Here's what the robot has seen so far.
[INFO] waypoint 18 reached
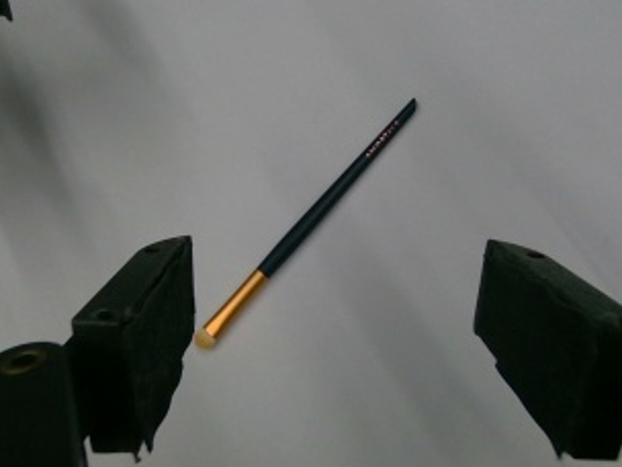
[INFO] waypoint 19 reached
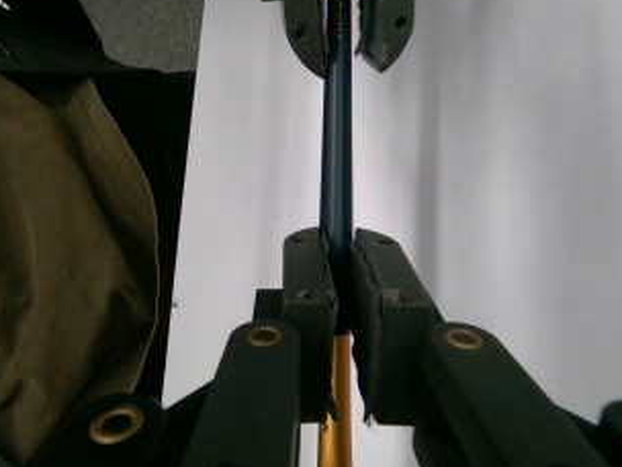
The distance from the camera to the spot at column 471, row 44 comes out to 20.1 centimeters.
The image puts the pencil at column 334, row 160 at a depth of 9.4 centimeters.
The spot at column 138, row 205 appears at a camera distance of 29.8 centimeters.
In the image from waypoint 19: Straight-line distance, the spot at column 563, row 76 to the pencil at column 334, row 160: 15.1 centimeters.
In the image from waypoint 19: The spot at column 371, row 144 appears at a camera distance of 19.6 centimeters.
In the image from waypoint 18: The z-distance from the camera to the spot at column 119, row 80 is 24.3 centimeters.
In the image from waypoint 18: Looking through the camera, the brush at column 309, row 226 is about 20.7 centimeters away.
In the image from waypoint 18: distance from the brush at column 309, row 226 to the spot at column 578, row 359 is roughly 14.4 centimeters
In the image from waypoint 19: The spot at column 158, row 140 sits 32.3 centimeters from the camera.
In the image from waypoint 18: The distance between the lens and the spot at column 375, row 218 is 20.8 centimeters.
